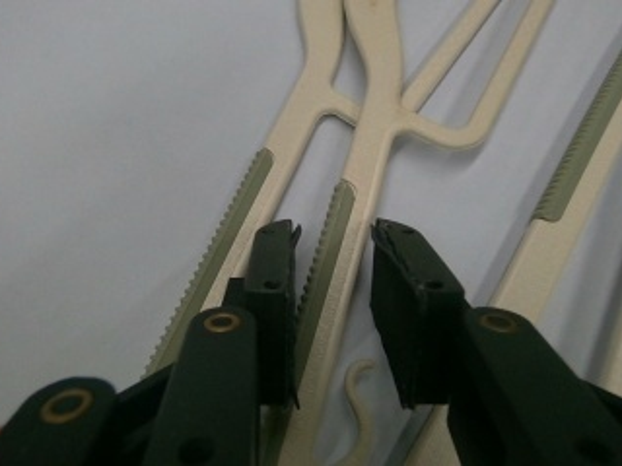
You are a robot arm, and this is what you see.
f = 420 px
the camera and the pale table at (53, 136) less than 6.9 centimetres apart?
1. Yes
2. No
2
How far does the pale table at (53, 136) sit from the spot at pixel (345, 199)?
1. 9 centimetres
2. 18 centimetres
1
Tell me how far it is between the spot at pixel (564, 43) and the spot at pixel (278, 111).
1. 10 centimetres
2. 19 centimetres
1
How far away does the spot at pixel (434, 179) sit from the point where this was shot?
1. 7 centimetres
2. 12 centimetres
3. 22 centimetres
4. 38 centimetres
2
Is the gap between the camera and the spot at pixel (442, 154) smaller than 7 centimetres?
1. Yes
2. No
2
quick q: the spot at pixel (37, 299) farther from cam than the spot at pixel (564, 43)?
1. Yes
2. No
2
